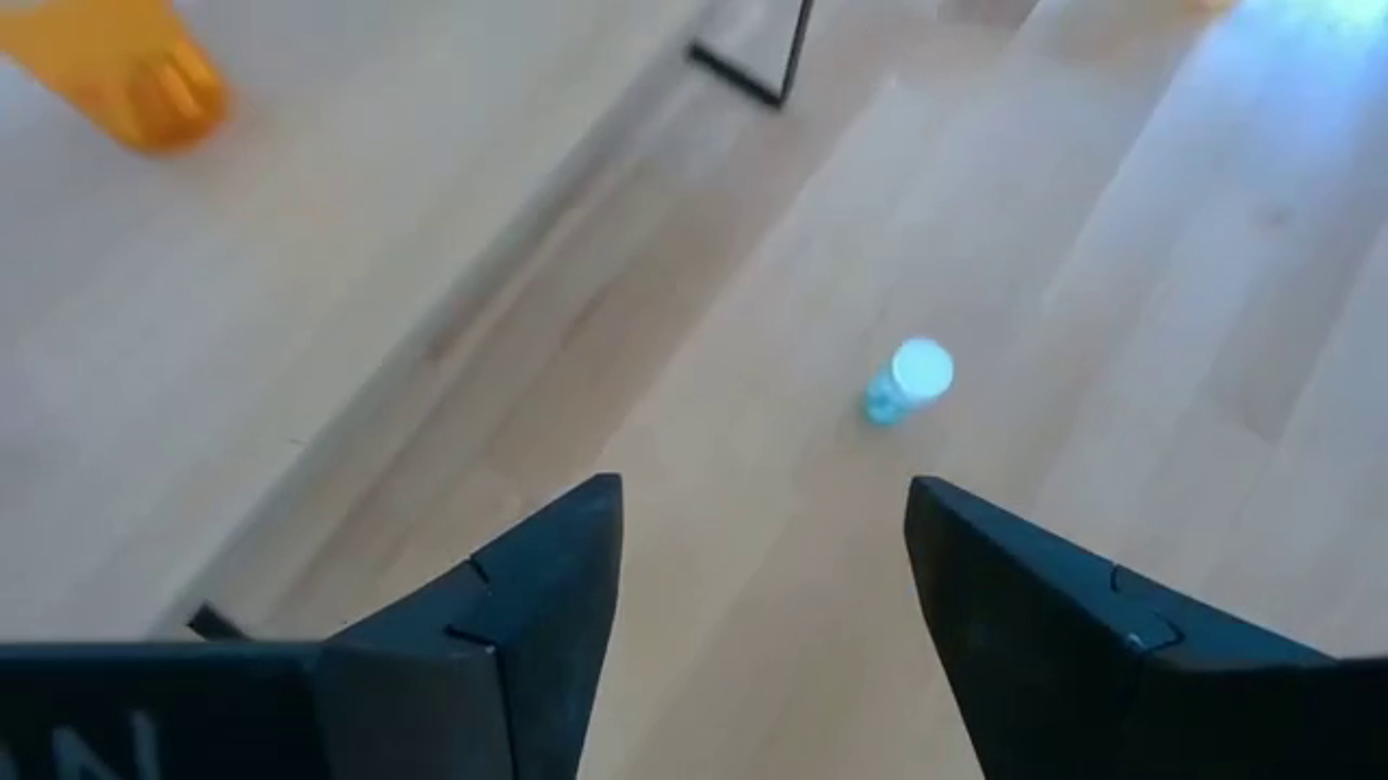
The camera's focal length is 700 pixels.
Input: How wide is the small bottle seen at (914, 380), so I know how far to open the claw?
Output: 0.9 inches
Input: Tell me: the small bottle seen at (914, 380) or the orange bottle seen at (109, 50), which is nearer the camera?
Output: the orange bottle
